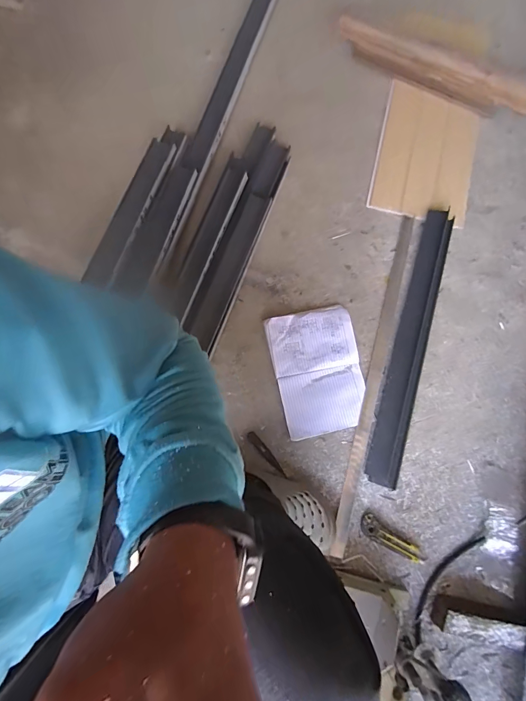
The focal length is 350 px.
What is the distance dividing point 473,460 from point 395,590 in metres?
0.326

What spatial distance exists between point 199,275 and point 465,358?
2.198ft

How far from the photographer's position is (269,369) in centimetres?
82.0

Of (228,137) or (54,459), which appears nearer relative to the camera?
(54,459)

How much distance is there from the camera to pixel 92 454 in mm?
381

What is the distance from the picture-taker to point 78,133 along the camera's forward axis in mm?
940

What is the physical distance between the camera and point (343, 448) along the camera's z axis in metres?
0.793

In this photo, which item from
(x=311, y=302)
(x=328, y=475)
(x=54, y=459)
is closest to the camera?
(x=54, y=459)

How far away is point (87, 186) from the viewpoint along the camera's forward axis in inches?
37.61

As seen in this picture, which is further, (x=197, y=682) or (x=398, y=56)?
(x=398, y=56)

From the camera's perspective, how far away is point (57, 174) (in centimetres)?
94.6

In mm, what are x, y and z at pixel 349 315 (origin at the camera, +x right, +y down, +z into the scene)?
(210, -85, 841)

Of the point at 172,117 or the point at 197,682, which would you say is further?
the point at 172,117

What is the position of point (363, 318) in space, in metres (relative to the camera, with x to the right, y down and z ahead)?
(0.248, -0.079, 0.853)

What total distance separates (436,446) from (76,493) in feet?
2.448

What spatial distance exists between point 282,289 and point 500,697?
953mm

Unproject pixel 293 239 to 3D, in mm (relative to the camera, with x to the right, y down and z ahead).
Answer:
(79, -287, 894)

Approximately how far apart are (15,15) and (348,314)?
4.318ft

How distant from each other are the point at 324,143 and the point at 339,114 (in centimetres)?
9.9

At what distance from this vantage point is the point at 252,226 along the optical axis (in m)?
0.848

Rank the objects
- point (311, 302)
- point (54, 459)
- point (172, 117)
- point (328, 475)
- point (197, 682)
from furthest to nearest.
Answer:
point (172, 117) → point (311, 302) → point (328, 475) → point (54, 459) → point (197, 682)

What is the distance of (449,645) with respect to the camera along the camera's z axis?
2.378 feet

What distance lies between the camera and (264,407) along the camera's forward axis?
31.70 inches
